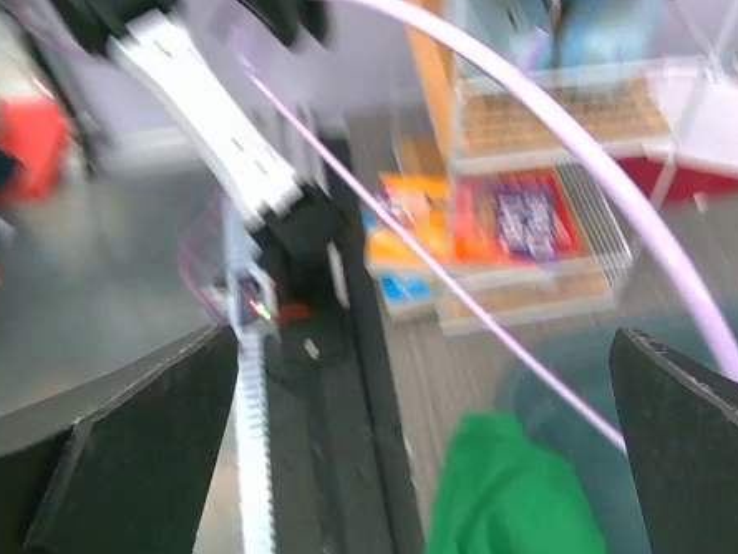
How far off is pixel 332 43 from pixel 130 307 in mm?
406

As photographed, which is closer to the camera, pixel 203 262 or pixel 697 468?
pixel 697 468

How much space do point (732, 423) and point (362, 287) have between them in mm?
654

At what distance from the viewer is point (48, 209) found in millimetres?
838

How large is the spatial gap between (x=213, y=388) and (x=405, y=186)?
609 mm

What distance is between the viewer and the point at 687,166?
793 millimetres

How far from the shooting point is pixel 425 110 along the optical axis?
885 millimetres

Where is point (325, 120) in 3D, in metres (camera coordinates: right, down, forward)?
(-0.059, -0.220, 0.918)

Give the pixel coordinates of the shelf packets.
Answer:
[504,218]

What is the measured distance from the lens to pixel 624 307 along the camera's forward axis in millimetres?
690

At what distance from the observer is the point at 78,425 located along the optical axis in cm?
9.0

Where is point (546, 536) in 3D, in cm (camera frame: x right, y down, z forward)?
(13.3, 19.5, 47.9)

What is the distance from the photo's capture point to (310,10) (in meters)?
0.323

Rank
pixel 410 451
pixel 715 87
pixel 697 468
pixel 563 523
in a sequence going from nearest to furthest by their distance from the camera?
pixel 697 468 < pixel 563 523 < pixel 410 451 < pixel 715 87

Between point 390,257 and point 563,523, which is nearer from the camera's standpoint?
point 563,523

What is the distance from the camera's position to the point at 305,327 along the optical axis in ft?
2.311

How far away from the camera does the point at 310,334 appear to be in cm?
70.0

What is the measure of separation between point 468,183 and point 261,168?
240 mm
